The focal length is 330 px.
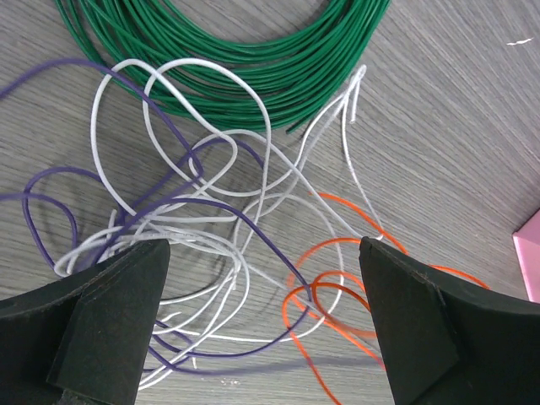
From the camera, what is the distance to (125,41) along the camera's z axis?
12.0 centimetres

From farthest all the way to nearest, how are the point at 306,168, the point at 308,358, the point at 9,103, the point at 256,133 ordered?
the point at 308,358
the point at 306,168
the point at 256,133
the point at 9,103

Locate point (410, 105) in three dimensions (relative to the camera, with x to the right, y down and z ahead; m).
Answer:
(0.084, -0.060, 0.199)

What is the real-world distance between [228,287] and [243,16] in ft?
0.451

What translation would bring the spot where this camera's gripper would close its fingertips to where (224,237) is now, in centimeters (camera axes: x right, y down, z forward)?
(-2.1, -0.1, 2.8)

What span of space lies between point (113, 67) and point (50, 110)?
2.9cm

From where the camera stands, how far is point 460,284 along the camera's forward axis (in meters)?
0.091

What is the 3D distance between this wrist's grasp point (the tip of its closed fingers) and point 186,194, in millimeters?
45

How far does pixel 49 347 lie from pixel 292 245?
142 mm

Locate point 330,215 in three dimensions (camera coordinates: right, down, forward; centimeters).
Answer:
(3.6, 0.7, 20.3)

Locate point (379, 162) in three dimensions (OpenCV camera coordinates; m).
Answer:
(0.067, -0.026, 0.204)

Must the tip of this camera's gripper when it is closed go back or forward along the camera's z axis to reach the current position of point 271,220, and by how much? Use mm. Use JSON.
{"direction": "forward", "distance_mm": 36}

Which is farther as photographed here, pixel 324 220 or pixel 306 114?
pixel 324 220

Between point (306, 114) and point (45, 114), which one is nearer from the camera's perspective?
point (45, 114)

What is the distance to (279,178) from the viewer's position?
0.177 meters

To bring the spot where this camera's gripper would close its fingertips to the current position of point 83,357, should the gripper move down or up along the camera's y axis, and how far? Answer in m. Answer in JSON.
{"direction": "down", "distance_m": 0.020}

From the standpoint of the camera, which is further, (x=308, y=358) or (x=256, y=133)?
(x=308, y=358)

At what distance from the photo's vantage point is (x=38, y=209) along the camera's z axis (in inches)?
5.36

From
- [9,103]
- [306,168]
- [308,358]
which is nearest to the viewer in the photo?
[9,103]

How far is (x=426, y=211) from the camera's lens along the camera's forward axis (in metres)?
0.239

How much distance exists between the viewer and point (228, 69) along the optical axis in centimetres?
14.4

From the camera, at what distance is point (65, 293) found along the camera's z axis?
0.270ft

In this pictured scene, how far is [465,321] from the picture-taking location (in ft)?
0.233

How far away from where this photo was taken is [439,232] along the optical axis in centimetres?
25.3

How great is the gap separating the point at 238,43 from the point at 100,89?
5.9cm

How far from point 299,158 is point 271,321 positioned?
10.6 cm

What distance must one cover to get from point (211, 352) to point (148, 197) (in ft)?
0.347
